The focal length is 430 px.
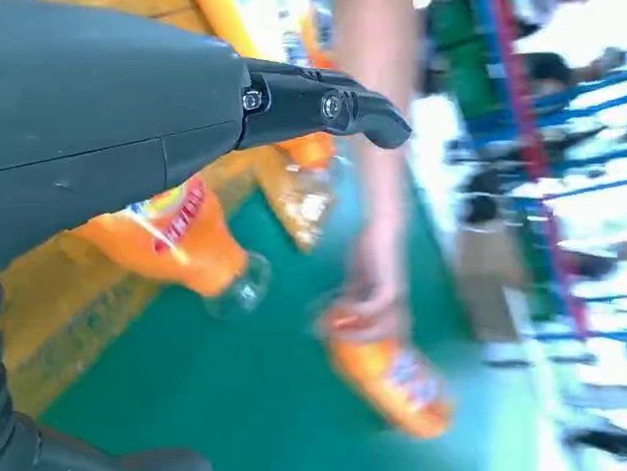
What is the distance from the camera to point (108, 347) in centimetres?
27.3

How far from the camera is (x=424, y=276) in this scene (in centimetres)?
74.6

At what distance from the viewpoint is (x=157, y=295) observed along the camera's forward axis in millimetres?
312

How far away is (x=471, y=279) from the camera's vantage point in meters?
0.908

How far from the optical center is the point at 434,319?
744mm

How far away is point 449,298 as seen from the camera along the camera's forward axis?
32.72 inches

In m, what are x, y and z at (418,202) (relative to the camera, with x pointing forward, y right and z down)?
(0.804, 0.194, -0.062)

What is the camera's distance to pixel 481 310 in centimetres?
92.3

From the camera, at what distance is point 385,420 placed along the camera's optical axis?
21.37 inches

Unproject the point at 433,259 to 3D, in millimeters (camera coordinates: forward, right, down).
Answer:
(800, 221, 45)

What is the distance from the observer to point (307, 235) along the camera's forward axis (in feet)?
1.557
